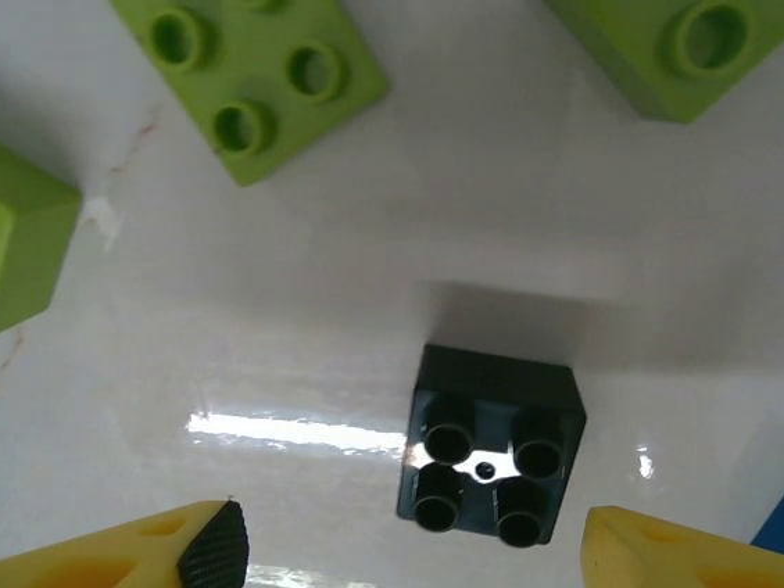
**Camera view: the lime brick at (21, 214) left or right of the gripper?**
From what I can see, left.

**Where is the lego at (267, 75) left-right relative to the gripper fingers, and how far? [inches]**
Probably 1.0 inches left.

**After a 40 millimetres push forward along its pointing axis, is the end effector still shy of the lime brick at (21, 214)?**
No.

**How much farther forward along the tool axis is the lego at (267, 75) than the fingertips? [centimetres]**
3.0 centimetres or so.

